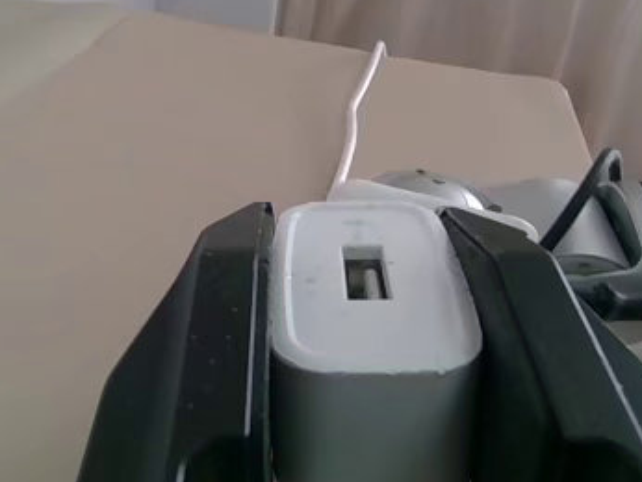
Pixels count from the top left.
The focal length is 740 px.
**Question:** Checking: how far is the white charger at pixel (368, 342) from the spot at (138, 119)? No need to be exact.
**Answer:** Around 440 millimeters, point to point.

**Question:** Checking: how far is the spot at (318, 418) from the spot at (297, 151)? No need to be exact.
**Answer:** Around 414 millimeters, point to point.

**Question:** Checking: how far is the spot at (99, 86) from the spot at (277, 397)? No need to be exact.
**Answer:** Around 497 millimeters, point to point.

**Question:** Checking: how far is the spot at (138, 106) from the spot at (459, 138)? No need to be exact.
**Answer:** Around 230 millimeters, point to point.

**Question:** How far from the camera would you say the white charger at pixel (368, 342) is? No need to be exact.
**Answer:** Roughly 72 millimeters from the viewpoint.

